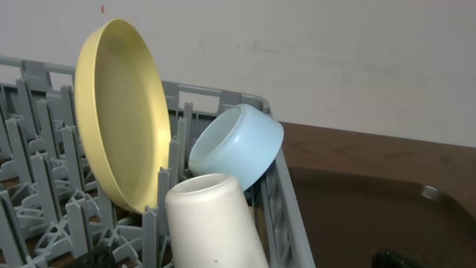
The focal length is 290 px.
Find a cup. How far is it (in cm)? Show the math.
Pixel: (214, 238)
Edges: (171, 250), (258, 235)
Size in the image = √((258 − 171)² + (250 − 235)²) = 88 px
Actual size ≈ 6.4 cm
Depth = focal length × actual size ÷ size in the image = 290 × 6.4 ÷ 88 = 21.1 cm
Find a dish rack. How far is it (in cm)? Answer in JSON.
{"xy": [36, 213], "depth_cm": 28.2}
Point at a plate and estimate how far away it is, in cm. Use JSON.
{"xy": [123, 121], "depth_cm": 30.4}
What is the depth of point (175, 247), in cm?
20.7
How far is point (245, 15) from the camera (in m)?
0.521
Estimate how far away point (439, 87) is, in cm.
60.8
